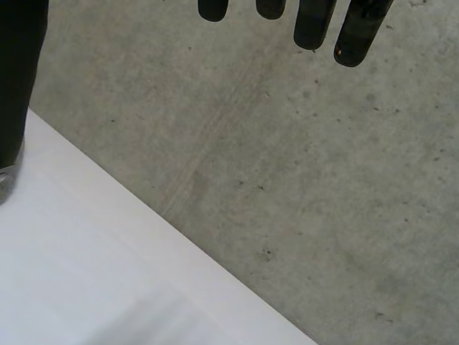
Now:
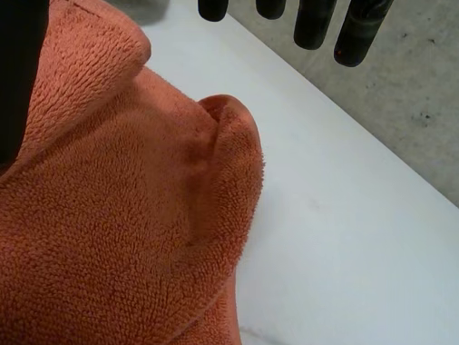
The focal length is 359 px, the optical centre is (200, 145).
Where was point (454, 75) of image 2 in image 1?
[281, 216]
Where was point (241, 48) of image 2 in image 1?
[99, 202]
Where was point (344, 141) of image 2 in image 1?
[196, 290]
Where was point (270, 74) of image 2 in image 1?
[126, 227]
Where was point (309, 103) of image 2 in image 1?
[164, 253]
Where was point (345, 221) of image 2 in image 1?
out of view
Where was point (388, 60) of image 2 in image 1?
[231, 204]
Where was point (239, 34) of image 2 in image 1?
[99, 184]
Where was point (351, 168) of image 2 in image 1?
[199, 323]
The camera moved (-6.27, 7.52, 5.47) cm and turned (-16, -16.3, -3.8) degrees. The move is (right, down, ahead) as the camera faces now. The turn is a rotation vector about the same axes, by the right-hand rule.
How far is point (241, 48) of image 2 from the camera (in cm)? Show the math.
Same point in image 1: (99, 202)
Lens distortion: small
Corrected for the turn = (99, 202) rotated by (16, 16.3, 3.8) degrees = (204, 97)
Parallax in y = 97 - 48 = 49 px
Pixels from centre = 97 - 145 = -48 px
Depth = (focal length × move down - pixels from centre × move ahead) / parallax = (359 × 7.52 - (-48) × 5.47) / 49 = (2699.68 - (-262.56)) / 49 = 2962.24 / 49 = 60.5 cm
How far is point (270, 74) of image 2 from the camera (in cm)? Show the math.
Same point in image 1: (126, 227)
Lens distortion: small
Corrected for the turn = (126, 227) rotated by (16, 16.3, 3.8) degrees = (229, 123)
Parallax in y = 123 - 74 = 49 px
Pixels from centre = 123 - 145 = -22 px
Depth = (focal length × move down - pixels from centre × move ahead) / parallax = (359 × 7.52 - (-22) × 5.47) / 49 = (2699.68 - (-120.34)) / 49 = 2820.02 / 49 = 57.6 cm
